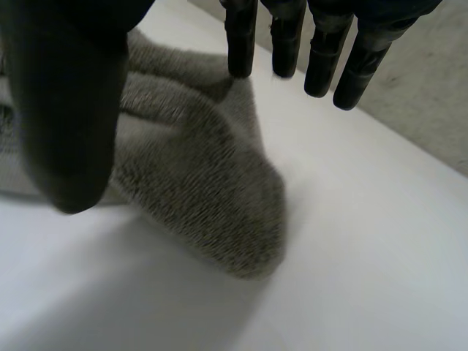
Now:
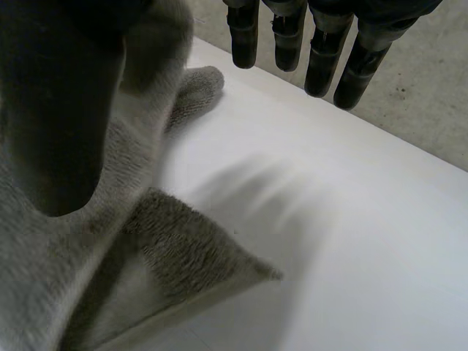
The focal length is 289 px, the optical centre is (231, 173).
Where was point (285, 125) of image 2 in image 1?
[279, 101]
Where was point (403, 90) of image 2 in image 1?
[392, 79]
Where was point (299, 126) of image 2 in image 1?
[292, 104]
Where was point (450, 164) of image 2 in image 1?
[426, 153]
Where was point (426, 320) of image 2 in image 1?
[387, 278]
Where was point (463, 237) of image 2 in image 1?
[428, 215]
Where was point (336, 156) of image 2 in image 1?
[324, 134]
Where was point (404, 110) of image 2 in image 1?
[392, 98]
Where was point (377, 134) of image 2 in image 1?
[364, 120]
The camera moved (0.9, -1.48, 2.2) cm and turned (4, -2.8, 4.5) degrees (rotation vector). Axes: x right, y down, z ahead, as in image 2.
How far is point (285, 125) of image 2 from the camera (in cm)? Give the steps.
Match in image 1: (279, 101)
Lens distortion: small
With the camera's turn undone = (279, 101) rotated by (-4, 2.8, -4.5) degrees = (288, 117)
Disparity in y = 117 - 125 = -8 px, too small to triangulate
Depth ~ 41.6 cm
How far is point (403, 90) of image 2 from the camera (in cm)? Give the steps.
Match in image 1: (392, 79)
Lens distortion: small
With the camera's turn undone = (392, 79) rotated by (-4, 2.8, -4.5) degrees = (400, 86)
Disparity in y = 86 - 90 = -4 px, too small to triangulate
Depth ~ 51.6 cm
